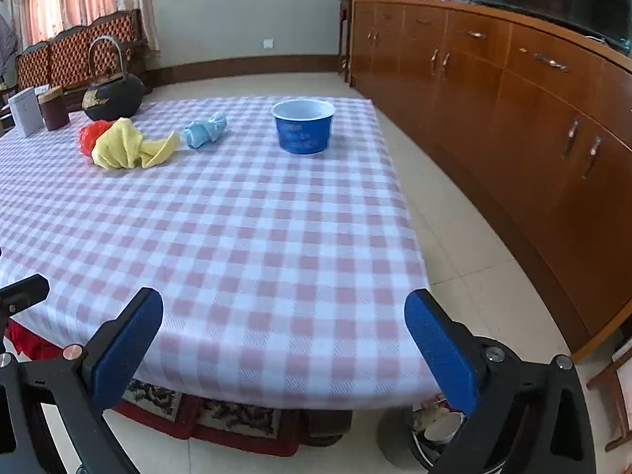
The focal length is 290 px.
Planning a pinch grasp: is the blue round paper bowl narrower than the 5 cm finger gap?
No.
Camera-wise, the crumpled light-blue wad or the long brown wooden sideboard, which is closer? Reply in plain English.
Between the crumpled light-blue wad and the long brown wooden sideboard, the one that comes first in depth is the crumpled light-blue wad.
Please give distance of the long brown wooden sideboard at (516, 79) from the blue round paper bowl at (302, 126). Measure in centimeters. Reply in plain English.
distance from the long brown wooden sideboard to the blue round paper bowl is roughly 84.9 cm
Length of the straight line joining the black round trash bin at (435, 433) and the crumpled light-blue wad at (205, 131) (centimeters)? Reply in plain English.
From the black round trash bin to the crumpled light-blue wad it is 62.0 cm.
